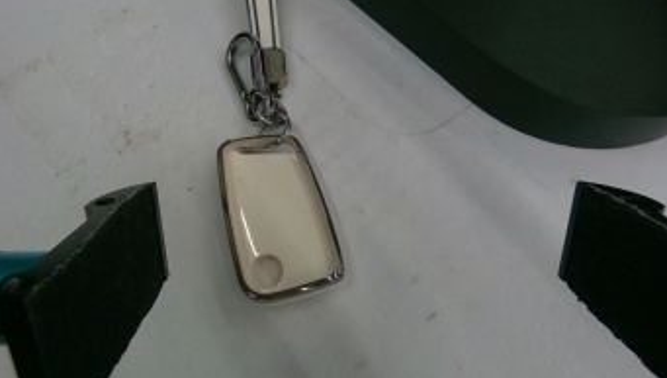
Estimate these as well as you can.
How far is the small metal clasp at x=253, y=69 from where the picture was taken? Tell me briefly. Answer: Maybe 19.6cm.
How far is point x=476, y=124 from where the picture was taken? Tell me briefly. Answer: Maybe 19.9cm.
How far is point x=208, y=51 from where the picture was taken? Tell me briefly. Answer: Maybe 20.2cm.
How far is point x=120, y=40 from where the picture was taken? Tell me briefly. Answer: Maybe 20.4cm.
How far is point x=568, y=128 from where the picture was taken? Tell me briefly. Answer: Maybe 18.4cm.
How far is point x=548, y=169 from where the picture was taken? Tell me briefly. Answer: Maybe 19.2cm.
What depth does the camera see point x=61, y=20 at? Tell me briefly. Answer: Estimated at 20.9cm.
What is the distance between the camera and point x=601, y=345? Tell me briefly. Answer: Estimated at 16.5cm.
